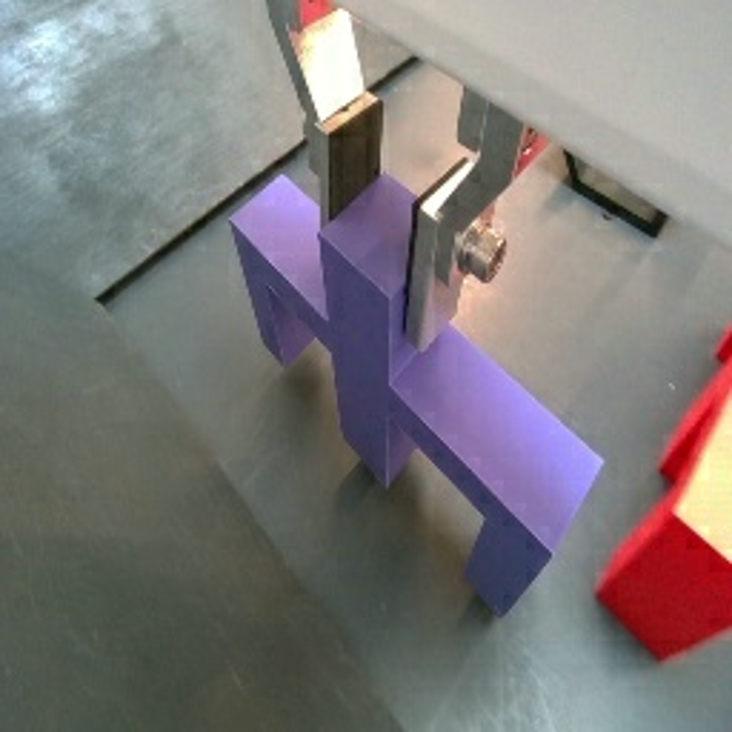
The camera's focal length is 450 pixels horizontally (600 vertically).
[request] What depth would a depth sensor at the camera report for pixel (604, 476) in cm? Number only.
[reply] 21.9
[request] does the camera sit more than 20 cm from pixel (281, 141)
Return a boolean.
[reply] true
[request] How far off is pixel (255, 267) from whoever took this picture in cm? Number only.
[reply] 21.4
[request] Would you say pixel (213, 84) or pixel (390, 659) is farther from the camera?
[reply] pixel (213, 84)
